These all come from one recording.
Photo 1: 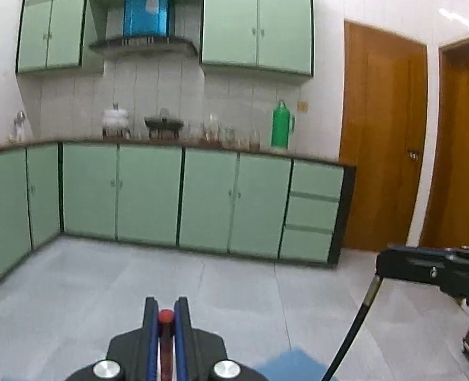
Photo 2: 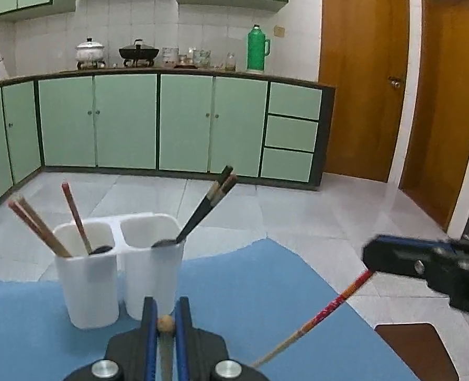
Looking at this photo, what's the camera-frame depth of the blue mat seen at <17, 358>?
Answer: about 0.27 metres
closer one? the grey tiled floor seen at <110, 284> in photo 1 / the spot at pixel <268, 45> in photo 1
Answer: the grey tiled floor seen at <110, 284> in photo 1
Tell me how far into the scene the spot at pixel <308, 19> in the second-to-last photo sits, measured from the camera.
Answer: about 2.05 metres
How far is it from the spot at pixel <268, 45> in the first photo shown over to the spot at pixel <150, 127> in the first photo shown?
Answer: about 1.07 metres
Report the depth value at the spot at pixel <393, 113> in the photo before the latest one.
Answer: about 2.63 metres
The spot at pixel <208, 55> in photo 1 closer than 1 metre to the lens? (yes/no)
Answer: no
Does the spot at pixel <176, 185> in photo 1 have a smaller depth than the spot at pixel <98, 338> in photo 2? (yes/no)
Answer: no
